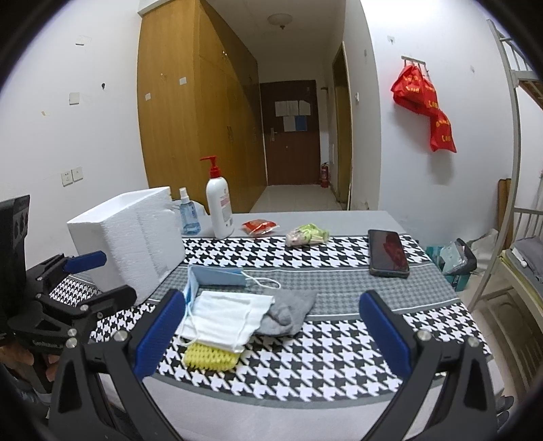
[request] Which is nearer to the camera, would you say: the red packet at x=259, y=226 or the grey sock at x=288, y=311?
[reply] The grey sock
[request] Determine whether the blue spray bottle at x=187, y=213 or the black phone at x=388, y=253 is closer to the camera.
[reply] The black phone
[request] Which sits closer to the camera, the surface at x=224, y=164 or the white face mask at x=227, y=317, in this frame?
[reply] The white face mask at x=227, y=317
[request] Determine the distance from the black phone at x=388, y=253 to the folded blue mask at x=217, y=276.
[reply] Around 32.0 cm
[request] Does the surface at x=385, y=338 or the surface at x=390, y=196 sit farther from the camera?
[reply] The surface at x=390, y=196
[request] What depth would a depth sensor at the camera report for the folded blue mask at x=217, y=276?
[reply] Around 32.6 cm
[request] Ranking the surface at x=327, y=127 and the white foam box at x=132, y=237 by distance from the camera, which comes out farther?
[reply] The surface at x=327, y=127
